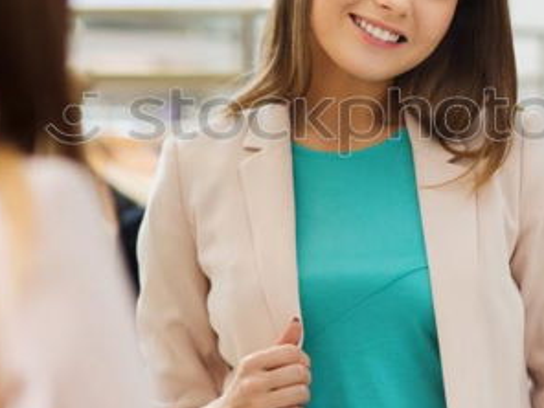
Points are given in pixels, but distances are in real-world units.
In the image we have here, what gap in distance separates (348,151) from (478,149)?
9 centimetres

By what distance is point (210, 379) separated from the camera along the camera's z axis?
2.13 metres

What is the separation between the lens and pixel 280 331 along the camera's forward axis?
6.56 ft

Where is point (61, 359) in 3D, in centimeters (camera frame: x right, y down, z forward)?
(-10, 7, 143)

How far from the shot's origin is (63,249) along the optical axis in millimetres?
1440

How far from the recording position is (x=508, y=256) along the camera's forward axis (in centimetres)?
204

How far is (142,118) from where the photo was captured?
2630 mm

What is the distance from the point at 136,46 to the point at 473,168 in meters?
1.68

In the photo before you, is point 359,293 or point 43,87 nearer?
point 43,87

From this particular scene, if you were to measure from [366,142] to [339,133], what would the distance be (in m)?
0.02

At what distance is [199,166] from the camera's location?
2.10 meters

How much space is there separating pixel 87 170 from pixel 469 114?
16.7 inches

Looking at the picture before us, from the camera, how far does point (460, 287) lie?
199 cm

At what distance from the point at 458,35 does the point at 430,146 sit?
0.25 feet

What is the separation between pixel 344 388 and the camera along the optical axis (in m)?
2.02

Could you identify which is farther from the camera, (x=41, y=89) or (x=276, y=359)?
(x=276, y=359)

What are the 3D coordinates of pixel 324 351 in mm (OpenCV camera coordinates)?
(34, 95, 2008)

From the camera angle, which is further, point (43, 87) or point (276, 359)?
point (276, 359)

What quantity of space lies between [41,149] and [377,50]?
50 centimetres

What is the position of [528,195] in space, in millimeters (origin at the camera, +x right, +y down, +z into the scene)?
(170, -5, 2070)

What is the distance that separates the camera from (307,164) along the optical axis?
2.07 m
